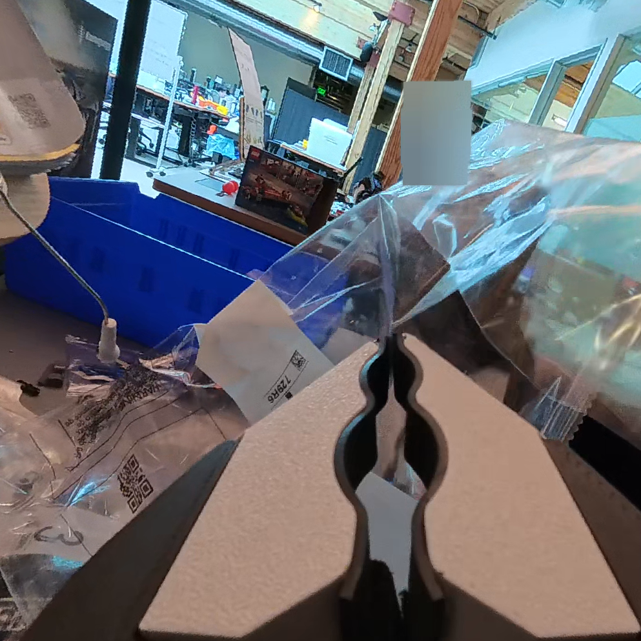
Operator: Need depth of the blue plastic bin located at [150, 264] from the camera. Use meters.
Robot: Somewhere near 0.491 meters.
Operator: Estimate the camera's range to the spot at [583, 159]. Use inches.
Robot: Around 7.3 inches.
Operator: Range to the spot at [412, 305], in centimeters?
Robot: Somewhere near 18.8 centimeters.
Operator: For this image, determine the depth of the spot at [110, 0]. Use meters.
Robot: Approximately 4.987 meters.
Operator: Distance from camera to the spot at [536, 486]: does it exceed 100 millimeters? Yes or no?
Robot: No
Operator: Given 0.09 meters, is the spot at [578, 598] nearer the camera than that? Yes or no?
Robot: Yes
